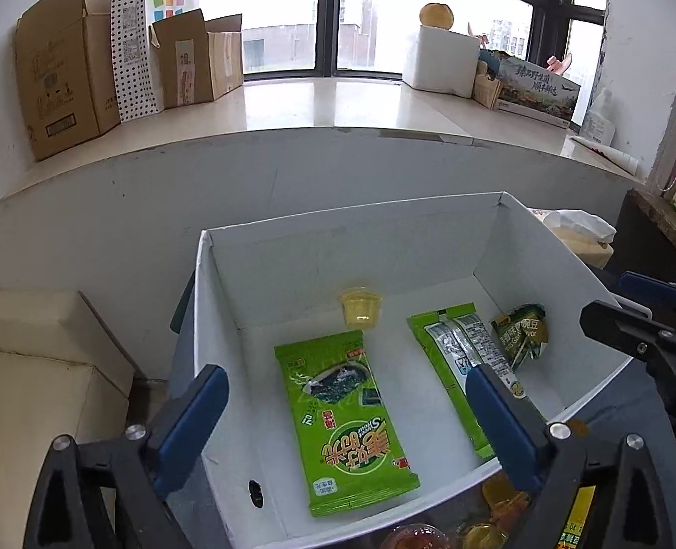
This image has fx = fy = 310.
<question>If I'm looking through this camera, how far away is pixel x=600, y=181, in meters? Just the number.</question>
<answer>0.421</answer>
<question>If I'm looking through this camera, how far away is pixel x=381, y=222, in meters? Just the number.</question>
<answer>0.250</answer>
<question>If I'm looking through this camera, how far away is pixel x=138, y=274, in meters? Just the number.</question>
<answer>0.480</answer>
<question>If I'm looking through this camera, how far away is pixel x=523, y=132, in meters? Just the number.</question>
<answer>0.470</answer>
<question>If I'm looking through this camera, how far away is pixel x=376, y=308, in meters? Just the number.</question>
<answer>0.290</answer>
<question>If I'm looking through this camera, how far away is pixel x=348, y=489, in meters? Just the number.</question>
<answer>0.172</answer>
